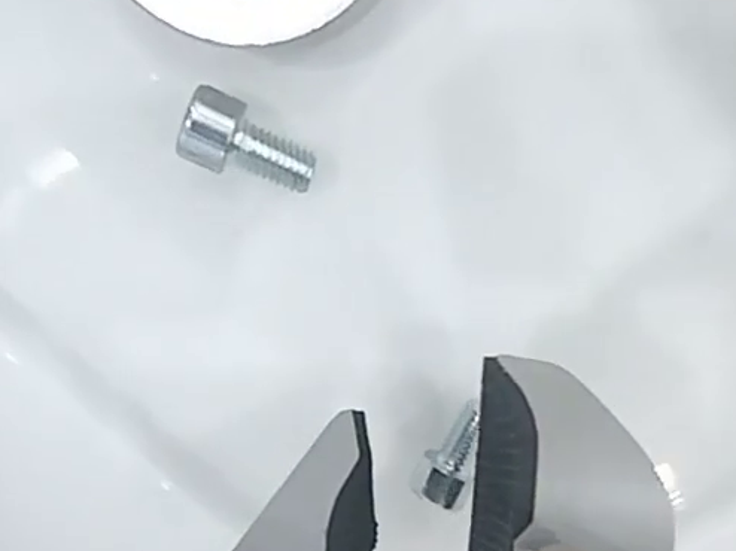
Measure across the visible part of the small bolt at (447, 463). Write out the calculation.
Physical span ~ 2.2 cm
Opposite edges: (439, 506), (457, 415)
Span in the image = sqrt((457 - 439)**2 + (506 - 415)**2) = 93 px
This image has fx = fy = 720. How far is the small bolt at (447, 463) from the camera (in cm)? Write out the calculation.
Depth = focal length * physical span / span in the image = 720 * 2.2 / 93 = 17.0 cm
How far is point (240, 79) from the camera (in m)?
0.128
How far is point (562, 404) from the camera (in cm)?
10.4
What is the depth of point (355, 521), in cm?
10.3
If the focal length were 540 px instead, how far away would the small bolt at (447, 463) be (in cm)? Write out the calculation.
Depth = focal length * physical span / span in the image = 540 * 2.2 / 93 = 12.8 cm
